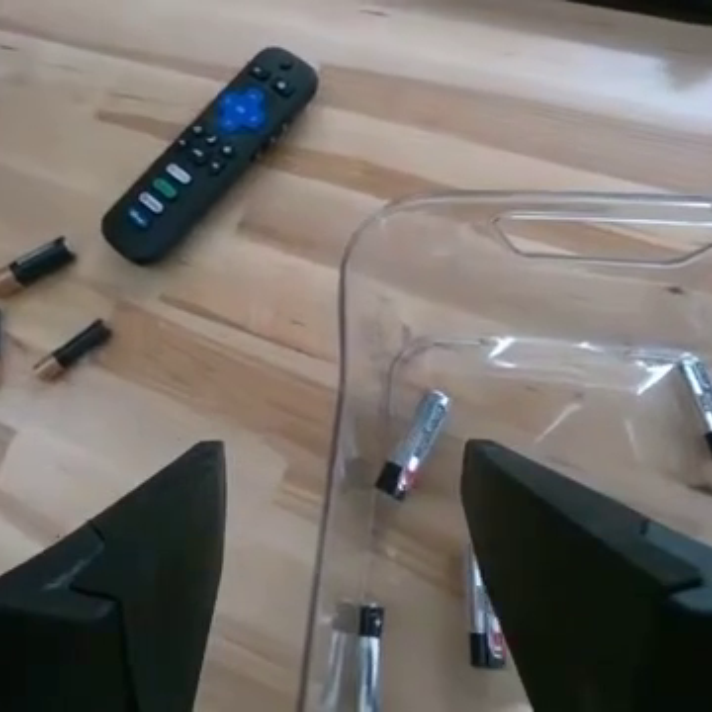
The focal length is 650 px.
What's the distance from the claw tips to the black remote?
263 mm.
